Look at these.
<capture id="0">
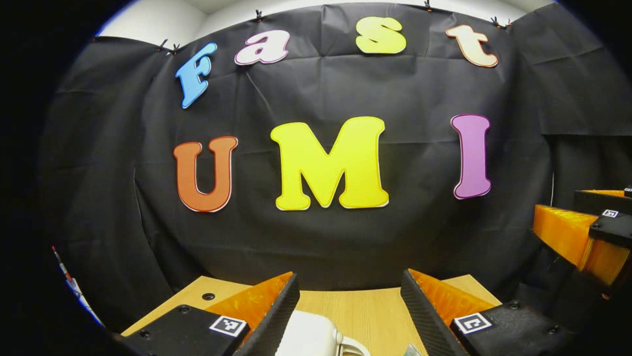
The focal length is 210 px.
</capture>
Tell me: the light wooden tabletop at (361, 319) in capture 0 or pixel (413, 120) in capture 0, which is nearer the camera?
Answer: the light wooden tabletop at (361, 319) in capture 0
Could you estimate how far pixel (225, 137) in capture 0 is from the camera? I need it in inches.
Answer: roughly 26 inches
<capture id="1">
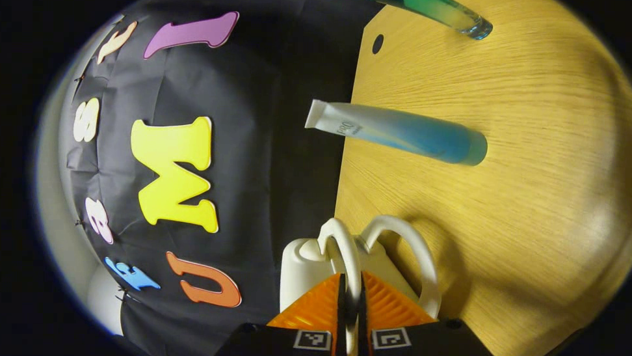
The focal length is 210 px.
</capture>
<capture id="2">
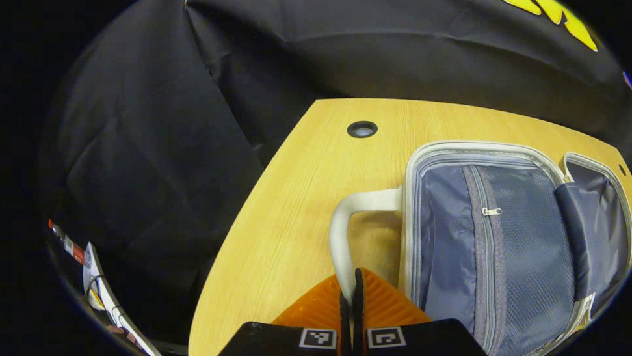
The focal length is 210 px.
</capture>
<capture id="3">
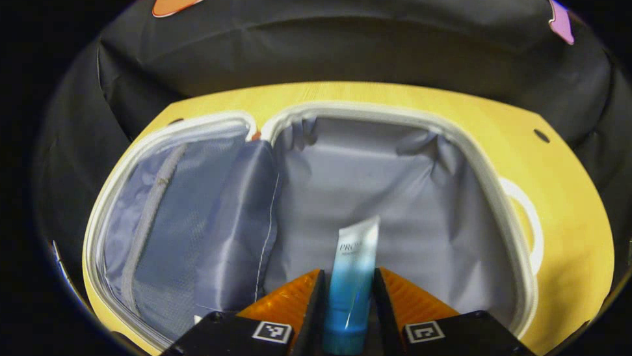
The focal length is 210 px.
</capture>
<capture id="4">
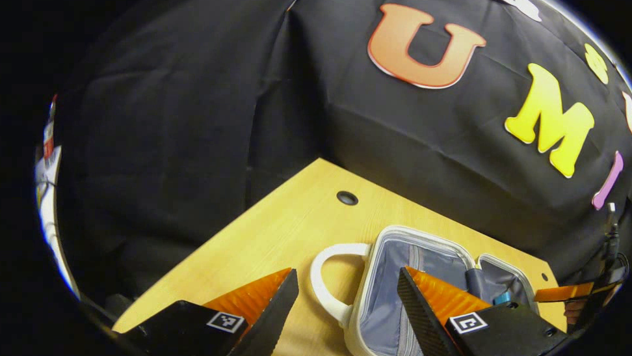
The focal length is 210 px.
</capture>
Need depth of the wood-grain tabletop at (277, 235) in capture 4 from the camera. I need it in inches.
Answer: roughly 11 inches
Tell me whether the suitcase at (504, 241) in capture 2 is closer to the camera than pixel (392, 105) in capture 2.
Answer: yes
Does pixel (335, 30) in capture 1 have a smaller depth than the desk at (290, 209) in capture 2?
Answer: no
